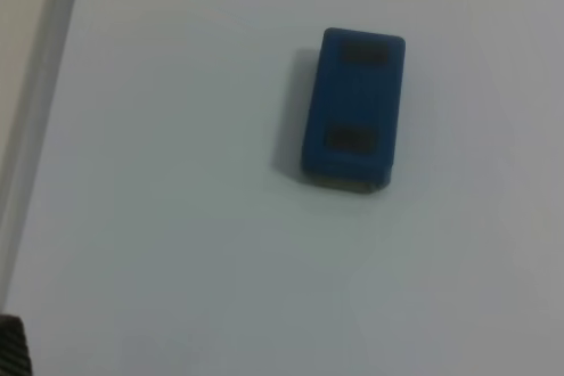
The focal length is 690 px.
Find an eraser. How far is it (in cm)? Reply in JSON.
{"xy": [352, 107], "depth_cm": 43.0}
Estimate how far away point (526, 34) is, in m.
0.483
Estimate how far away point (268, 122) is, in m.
0.456
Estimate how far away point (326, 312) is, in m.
0.397
